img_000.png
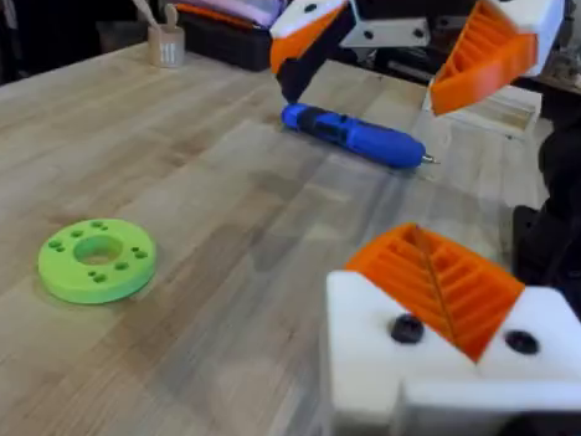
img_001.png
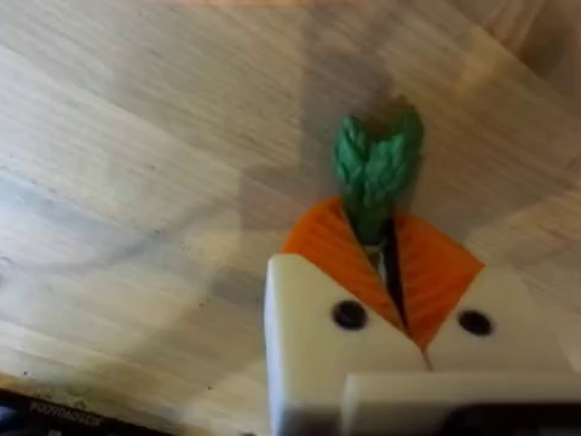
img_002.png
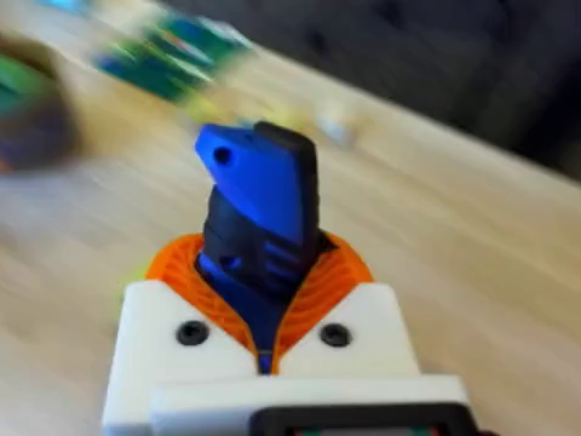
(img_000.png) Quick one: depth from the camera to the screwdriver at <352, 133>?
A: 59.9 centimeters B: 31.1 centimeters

A: 59.9 centimeters

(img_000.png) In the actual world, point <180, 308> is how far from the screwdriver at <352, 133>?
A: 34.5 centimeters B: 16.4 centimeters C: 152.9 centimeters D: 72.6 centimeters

A: 34.5 centimeters

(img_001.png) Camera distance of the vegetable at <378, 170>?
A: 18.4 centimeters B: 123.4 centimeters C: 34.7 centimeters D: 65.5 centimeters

A: 18.4 centimeters

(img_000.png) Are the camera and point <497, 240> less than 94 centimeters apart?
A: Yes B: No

A: Yes

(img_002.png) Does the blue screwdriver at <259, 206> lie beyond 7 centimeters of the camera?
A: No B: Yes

B: Yes

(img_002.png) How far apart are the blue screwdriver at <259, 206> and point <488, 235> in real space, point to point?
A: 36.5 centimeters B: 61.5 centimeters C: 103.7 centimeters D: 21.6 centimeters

A: 36.5 centimeters

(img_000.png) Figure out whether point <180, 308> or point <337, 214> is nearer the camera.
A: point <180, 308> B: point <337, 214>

A: point <180, 308>

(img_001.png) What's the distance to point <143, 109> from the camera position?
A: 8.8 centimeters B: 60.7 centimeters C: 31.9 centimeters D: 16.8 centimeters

D: 16.8 centimeters

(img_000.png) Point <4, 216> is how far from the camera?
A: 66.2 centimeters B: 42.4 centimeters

B: 42.4 centimeters

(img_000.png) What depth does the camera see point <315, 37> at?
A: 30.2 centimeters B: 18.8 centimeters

A: 30.2 centimeters

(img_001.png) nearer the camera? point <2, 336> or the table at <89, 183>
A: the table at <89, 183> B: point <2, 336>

A: the table at <89, 183>

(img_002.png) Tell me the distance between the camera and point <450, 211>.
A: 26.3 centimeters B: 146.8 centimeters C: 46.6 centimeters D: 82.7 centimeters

C: 46.6 centimeters

